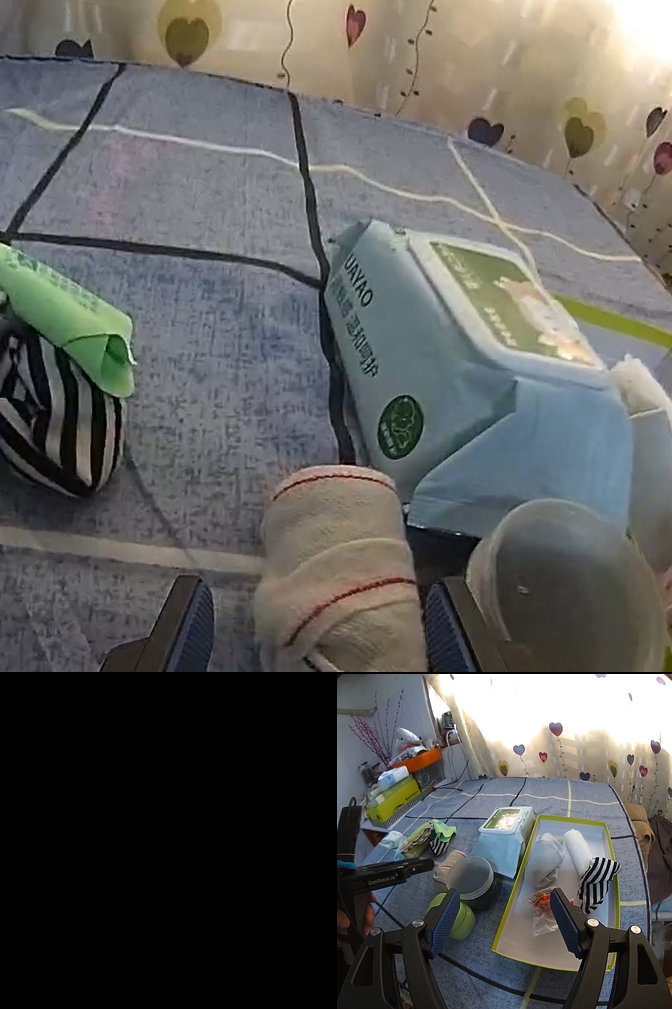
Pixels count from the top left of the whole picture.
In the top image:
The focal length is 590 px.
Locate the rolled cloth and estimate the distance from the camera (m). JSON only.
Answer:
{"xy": [340, 603], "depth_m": 0.138}

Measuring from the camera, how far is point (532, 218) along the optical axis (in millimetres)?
507

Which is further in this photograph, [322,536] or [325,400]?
[325,400]

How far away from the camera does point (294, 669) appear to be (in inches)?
5.17

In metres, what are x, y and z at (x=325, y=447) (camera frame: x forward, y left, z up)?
(0.230, 0.004, -0.044)

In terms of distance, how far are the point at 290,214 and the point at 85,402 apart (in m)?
0.209

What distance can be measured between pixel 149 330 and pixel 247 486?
0.293ft

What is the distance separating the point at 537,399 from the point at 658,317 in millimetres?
322

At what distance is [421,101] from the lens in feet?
2.154

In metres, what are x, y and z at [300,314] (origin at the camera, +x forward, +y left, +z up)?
(0.281, 0.017, 0.010)

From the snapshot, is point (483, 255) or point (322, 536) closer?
point (322, 536)

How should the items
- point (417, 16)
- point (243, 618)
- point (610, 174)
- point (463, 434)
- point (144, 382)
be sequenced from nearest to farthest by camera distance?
point (243, 618) < point (463, 434) < point (144, 382) < point (417, 16) < point (610, 174)

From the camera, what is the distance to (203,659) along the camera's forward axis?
97mm

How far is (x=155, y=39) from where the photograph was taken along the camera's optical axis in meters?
0.514

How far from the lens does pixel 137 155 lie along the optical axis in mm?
366

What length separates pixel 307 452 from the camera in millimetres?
225

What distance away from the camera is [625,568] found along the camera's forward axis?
0.521 ft

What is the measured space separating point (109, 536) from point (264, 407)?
8.5 centimetres
